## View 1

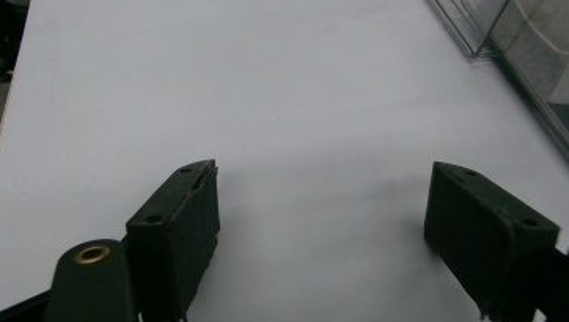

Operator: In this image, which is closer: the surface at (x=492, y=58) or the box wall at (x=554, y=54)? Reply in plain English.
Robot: Pretty sure it's the box wall at (x=554, y=54).
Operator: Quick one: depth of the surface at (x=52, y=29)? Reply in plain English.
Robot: 163 mm.
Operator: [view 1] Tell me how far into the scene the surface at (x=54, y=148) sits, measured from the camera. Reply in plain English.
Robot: I'd say 128 mm.
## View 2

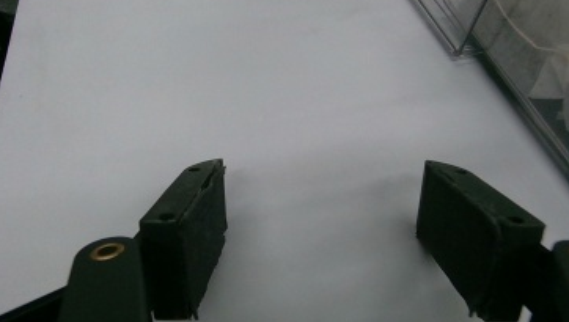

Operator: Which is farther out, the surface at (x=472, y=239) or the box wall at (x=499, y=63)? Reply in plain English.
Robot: The box wall at (x=499, y=63) is deeper.
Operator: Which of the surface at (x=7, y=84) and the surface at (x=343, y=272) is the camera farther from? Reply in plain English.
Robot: Farther: the surface at (x=7, y=84)
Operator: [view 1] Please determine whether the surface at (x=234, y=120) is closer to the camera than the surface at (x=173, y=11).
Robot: yes
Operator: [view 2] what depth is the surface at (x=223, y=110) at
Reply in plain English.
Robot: Around 136 mm.
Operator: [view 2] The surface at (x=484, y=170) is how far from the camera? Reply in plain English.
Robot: Maybe 118 mm.
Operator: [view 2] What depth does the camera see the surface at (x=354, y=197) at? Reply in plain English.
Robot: It's roughly 115 mm from the lens.
